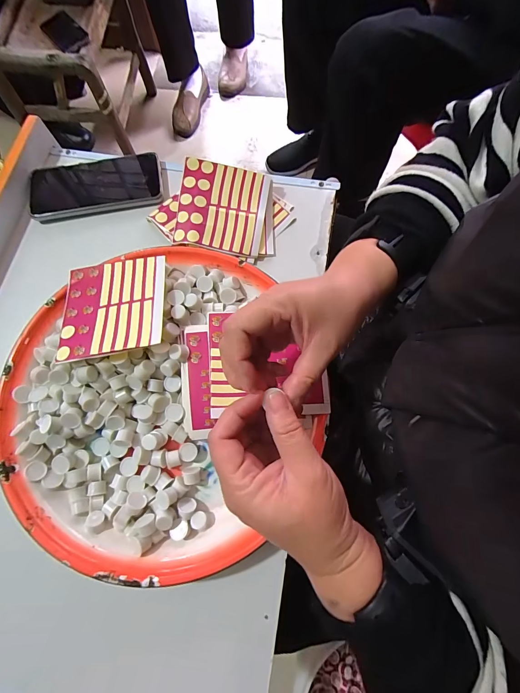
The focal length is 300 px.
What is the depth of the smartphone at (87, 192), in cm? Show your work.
Opposite edges: (29, 198), (161, 177)
Physical span across the line of sight ≈ 17.3 cm
Apparent span = √((161 - 29)² + (198 - 177)²) = 134 px
Distance from the camera = focal length × physical span / apparent span = 300 × 17.3 / 134 = 38.7 cm
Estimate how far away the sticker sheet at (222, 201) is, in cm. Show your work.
Opposite edges: (180, 185), (270, 204)
Physical span across the line of sight ≈ 10.9 cm
Apparent span = √((270 - 180)² + (204 - 185)²) = 92 px
Distance from the camera = focal length × physical span / apparent span = 300 × 10.9 / 92 = 35.5 cm
